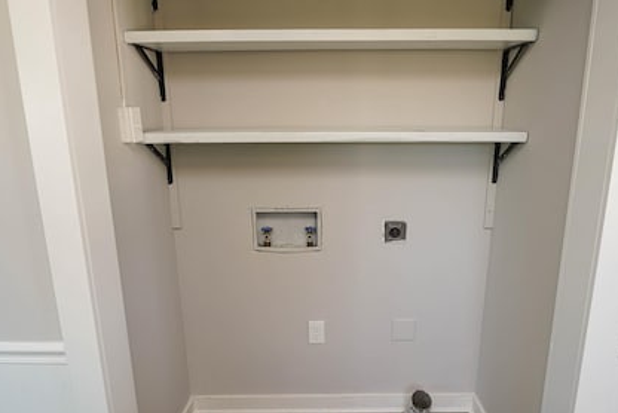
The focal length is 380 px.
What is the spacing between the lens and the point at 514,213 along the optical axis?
146 cm

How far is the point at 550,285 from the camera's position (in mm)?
1169

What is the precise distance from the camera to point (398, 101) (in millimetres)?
1599

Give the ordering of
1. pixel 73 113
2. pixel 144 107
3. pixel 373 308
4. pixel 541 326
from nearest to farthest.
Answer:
1. pixel 73 113
2. pixel 541 326
3. pixel 144 107
4. pixel 373 308

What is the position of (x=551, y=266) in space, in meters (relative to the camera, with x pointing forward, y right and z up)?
(1.17, 0.79, -0.20)

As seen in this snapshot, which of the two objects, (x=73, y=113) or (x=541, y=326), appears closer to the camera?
(x=73, y=113)

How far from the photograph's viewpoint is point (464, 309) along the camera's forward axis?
69.7 inches

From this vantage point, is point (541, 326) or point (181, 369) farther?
point (181, 369)

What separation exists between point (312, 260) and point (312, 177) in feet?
1.27

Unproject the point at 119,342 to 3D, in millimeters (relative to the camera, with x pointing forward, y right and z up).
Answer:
(1119, -527, -387)

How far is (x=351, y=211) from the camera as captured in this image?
5.65 feet

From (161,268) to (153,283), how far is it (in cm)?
9

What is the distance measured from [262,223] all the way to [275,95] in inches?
22.4

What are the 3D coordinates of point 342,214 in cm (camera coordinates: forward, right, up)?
(173, 16, -4)

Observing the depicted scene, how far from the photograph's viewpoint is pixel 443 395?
1859 mm

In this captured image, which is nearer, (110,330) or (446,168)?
(110,330)

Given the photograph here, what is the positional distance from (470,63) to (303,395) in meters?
1.73

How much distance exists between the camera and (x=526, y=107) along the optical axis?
4.47 feet

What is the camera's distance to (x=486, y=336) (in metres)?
1.72

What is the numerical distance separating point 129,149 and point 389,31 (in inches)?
38.6

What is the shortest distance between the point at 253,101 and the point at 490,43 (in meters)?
0.95

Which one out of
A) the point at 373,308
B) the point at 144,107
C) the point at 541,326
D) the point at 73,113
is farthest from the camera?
the point at 373,308

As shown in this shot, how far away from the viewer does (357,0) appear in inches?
60.6
